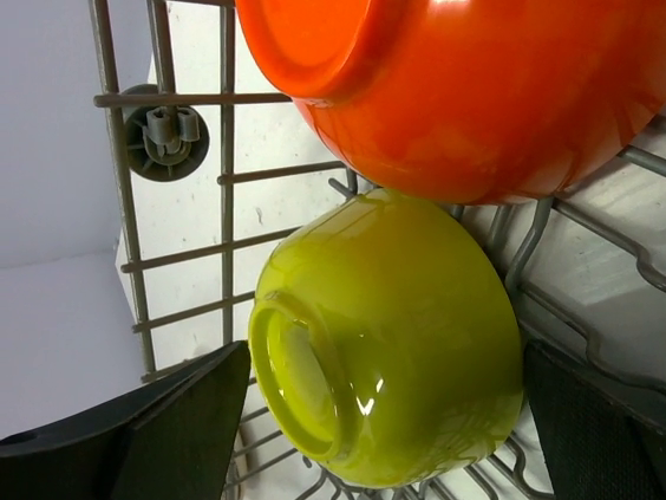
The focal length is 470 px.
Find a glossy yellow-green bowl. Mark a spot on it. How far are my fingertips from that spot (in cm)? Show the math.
Where the fingertips would meet: pixel (382, 337), depth ≈ 14.9 cm
Glossy yellow-green bowl: pixel (384, 336), depth ≈ 13.0 cm
Forward = object depth - fingertip depth = 13.0 - 14.9 = -1.9 cm
Right of the fingertips ≈ 0.1 cm
Down from the fingertips ≈ -0.3 cm
Distance = sqrt(forward^2 + right^2 + down^2) = sqrt((-1.9)^2 + 0.1^2 + (-0.3)^2) = 1.9 cm
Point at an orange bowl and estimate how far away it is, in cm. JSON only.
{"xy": [452, 96], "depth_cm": 8.7}
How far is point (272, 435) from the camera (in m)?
0.354
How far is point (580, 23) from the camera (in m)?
0.078
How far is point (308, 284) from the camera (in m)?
0.142
